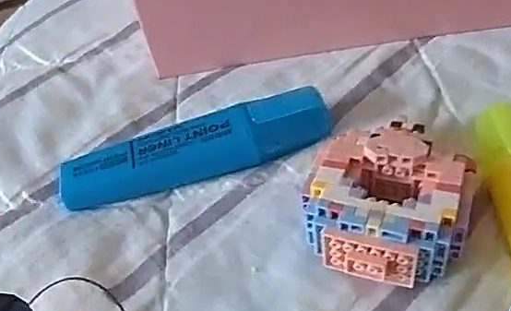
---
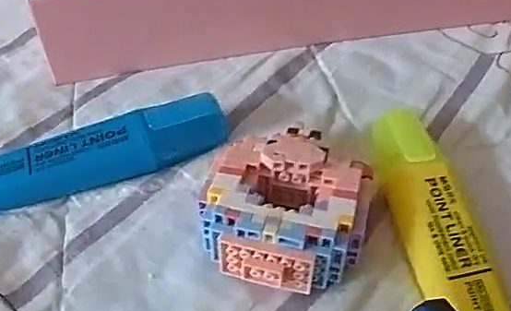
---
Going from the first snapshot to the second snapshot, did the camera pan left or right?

Right

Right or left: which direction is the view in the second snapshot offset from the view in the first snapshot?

Right

